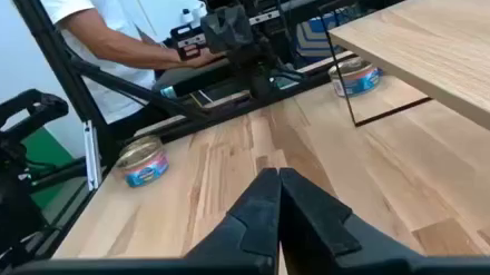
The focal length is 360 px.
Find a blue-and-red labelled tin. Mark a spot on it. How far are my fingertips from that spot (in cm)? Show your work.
Where the fingertips would meet: pixel (281, 181), depth ≈ 10.9 cm
Blue-and-red labelled tin: pixel (143, 164), depth ≈ 62.8 cm
Ahead = object depth - fingertip depth = 62.8 - 10.9 = 51.9 cm
Right of the fingertips ≈ -19.2 cm
Down from the fingertips ≈ 5.8 cm
Straight-line distance = sqrt(ahead^2 + right^2 + down^2) = sqrt(51.9^2 + (-19.2)^2 + 5.8^2) = 55.6 cm
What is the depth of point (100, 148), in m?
0.792
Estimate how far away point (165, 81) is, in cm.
113.6
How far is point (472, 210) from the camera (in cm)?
31.3
